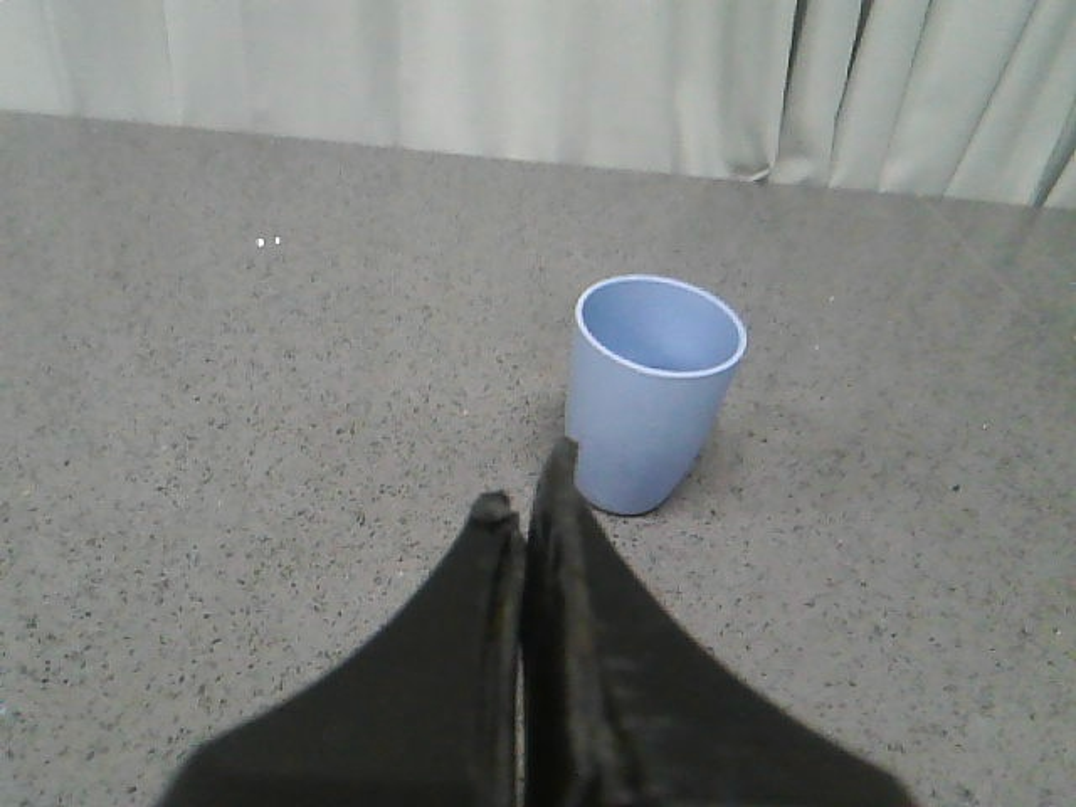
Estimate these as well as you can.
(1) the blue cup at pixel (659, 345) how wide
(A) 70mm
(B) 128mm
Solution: (A) 70mm
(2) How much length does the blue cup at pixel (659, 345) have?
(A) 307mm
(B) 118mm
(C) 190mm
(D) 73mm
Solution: (B) 118mm
